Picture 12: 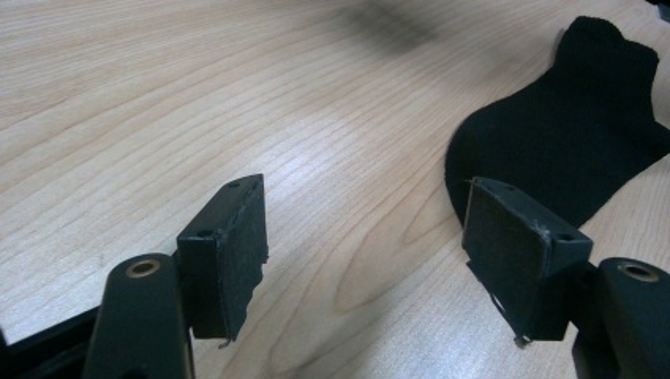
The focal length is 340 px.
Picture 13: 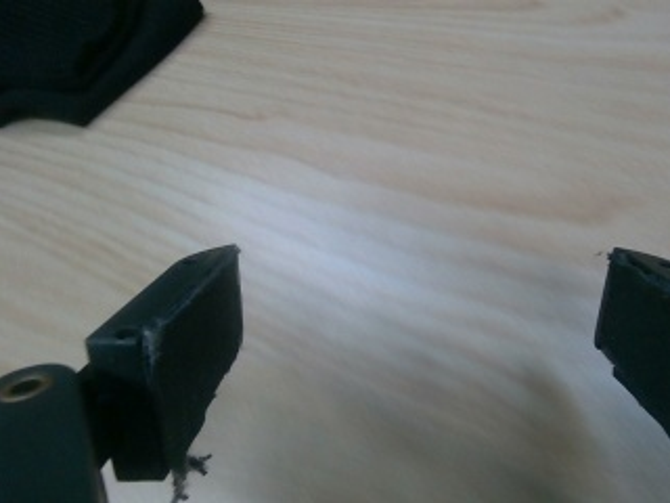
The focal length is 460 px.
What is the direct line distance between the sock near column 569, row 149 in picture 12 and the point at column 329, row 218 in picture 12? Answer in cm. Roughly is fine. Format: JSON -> {"answer_cm": 15}
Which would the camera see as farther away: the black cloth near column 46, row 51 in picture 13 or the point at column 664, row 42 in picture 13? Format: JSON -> {"answer": "black cloth near column 46, row 51 in picture 13"}
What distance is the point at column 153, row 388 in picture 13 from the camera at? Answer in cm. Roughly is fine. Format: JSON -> {"answer_cm": 7}
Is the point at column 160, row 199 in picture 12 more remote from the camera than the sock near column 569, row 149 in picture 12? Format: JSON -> {"answer": false}
